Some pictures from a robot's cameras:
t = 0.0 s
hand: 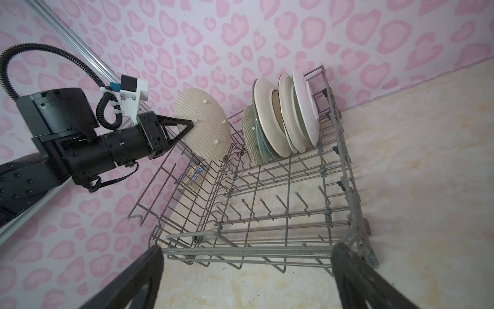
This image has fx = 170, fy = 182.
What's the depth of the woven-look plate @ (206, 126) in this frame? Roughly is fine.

The depth is 41 cm.

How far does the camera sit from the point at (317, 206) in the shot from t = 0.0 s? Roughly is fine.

I'd estimate 41 cm.

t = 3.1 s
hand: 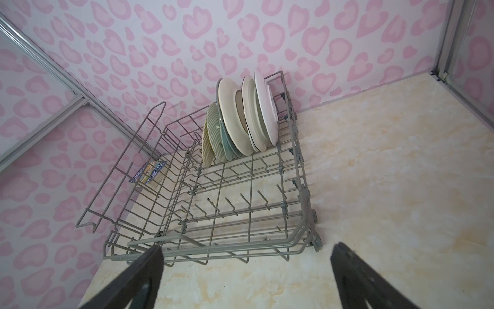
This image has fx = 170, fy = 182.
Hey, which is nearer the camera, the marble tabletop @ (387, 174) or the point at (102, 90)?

The marble tabletop @ (387, 174) is nearer.

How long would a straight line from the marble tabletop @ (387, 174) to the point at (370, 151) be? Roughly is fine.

Estimated: 7 cm.

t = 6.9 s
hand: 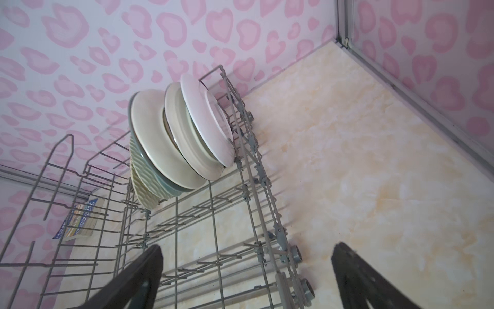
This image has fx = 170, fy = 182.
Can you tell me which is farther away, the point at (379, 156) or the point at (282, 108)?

That's the point at (282, 108).

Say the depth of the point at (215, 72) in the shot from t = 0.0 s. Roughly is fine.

Depth: 65 cm.

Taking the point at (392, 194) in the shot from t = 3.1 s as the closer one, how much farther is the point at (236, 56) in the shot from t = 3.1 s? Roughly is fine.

Roughly 22 cm farther from the camera.

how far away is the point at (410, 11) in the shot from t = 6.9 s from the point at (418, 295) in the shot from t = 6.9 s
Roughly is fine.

44 cm

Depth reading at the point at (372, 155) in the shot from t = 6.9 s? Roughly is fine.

Looks like 32 cm.

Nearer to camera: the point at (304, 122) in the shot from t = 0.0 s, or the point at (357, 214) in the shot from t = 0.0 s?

The point at (357, 214) in the shot from t = 0.0 s is closer.

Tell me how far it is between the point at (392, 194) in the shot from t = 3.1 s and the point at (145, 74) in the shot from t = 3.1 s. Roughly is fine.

Estimated: 82 cm.

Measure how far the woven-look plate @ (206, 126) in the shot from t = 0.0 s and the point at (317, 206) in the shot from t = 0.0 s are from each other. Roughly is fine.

Looks like 31 cm.

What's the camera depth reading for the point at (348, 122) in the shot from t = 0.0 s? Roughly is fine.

Maybe 52 cm.

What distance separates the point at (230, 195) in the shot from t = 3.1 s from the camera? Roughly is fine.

Its depth is about 53 cm.

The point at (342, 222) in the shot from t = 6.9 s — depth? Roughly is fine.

About 30 cm from the camera.

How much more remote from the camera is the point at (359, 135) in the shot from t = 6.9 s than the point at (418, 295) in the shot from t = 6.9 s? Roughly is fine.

Roughly 12 cm farther from the camera.

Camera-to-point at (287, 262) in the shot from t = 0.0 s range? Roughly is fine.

About 37 cm from the camera.

